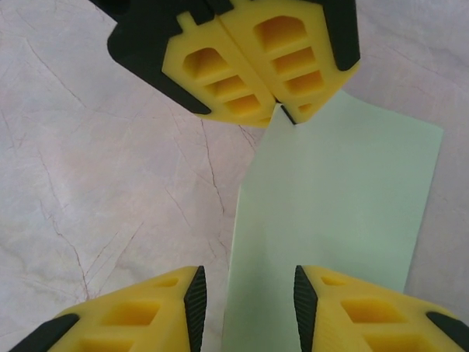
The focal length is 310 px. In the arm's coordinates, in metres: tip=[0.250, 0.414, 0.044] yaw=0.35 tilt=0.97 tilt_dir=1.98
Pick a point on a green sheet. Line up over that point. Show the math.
Green sheet: pixel (334, 192)
Spot straight below the gripper: (257, 293)
Gap right in the image ≈ 0.035 m
Gap up in the image ≈ 0.041 m
Image right, in the arm's axes = (cos(yaw), sin(yaw)) = (cos(0.35), sin(0.35)) = (0.939, 0.343)
Image up, in the arm's axes = (-sin(yaw), cos(yaw)) = (-0.343, 0.939)
Move = gap right · image right + gap up · image up = 0.035 · (0.939, 0.343) + 0.041 · (-0.343, 0.939) = (0.019, 0.051) m
Goal = tip + move = (0.250, 0.414) + (0.019, 0.051) = (0.269, 0.465) m
Distance to move = √(0.019² + 0.051²) = 0.054 m
Already lined up (within 0.02 m)? 0.054 ≥ 0.02, so no
